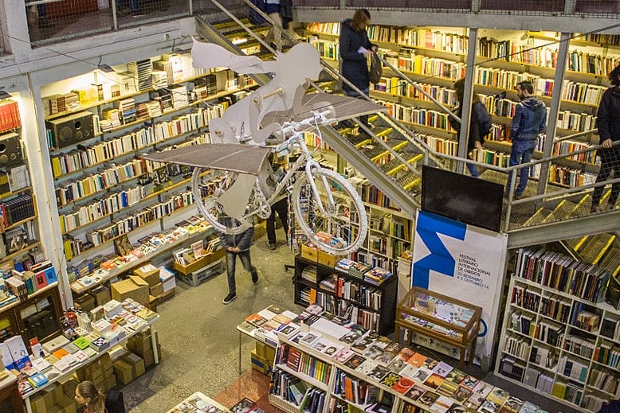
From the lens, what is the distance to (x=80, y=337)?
7432 mm

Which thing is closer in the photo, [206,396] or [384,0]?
[206,396]

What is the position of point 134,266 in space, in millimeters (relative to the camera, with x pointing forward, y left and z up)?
(9281, 2459, -847)

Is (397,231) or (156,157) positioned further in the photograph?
(397,231)

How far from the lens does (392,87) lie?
34.8 feet

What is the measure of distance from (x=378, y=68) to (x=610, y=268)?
3481 mm

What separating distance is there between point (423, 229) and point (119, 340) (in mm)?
3697

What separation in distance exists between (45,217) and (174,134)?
90.1 inches

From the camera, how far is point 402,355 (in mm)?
6787

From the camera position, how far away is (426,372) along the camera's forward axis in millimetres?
6565

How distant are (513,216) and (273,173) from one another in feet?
12.3

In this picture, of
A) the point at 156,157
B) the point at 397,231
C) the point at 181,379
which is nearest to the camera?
the point at 156,157

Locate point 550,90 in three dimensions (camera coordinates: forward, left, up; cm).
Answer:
(941, -329, 160)

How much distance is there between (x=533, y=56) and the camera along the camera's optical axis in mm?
9375

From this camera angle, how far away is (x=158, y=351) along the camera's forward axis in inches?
313

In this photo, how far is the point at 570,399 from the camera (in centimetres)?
750

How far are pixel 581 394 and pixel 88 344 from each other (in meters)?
5.41

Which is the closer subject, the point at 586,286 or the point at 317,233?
the point at 586,286

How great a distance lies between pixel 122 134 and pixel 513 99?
18.3 feet

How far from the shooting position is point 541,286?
7378mm

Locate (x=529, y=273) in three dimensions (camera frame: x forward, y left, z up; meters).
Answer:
(7.47, -2.40, -0.73)

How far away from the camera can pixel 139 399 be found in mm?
7445

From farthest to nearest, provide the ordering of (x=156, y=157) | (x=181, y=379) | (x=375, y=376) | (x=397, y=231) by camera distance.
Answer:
(x=397, y=231)
(x=181, y=379)
(x=375, y=376)
(x=156, y=157)
